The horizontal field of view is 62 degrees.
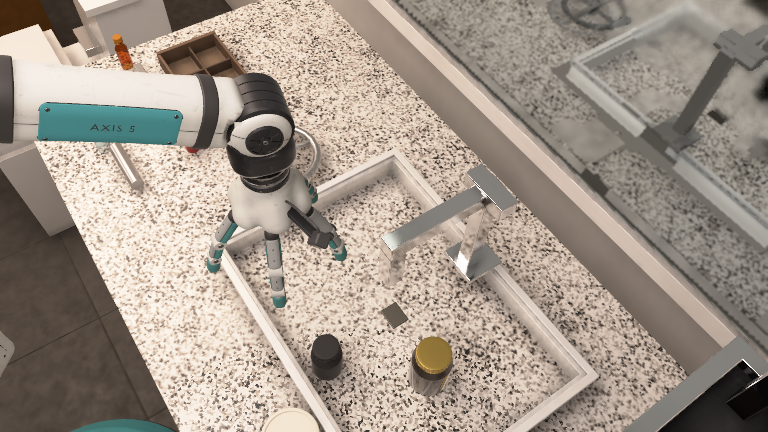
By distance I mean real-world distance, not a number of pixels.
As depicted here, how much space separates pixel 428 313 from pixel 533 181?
0.57m

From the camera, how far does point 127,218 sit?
1286 millimetres

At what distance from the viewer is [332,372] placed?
1.08 m

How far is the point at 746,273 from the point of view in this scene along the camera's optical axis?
1060 mm

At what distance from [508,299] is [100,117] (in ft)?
2.73

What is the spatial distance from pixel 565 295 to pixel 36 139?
96.4 cm

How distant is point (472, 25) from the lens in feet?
4.52

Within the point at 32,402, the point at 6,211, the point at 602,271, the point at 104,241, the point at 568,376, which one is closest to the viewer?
the point at 568,376

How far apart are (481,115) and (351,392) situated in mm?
856

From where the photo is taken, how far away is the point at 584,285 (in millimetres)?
1246

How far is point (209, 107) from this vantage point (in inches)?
24.11

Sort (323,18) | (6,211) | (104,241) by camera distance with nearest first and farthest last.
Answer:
(104,241)
(323,18)
(6,211)

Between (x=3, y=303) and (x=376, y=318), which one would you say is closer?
(x=376, y=318)

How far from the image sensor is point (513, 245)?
1291 millimetres

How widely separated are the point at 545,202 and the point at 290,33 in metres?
0.78

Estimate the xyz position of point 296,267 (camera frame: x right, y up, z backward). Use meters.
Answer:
(-0.171, -0.100, -1.240)

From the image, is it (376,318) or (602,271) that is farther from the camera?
(602,271)

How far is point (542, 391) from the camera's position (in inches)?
44.15

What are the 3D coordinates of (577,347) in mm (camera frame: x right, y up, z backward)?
(357, -242, -1172)

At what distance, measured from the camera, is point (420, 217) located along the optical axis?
0.96 m

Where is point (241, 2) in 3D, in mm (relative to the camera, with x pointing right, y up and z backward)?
(-644, 965, -2874)

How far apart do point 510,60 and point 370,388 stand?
720 millimetres

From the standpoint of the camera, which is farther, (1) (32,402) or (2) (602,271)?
(1) (32,402)
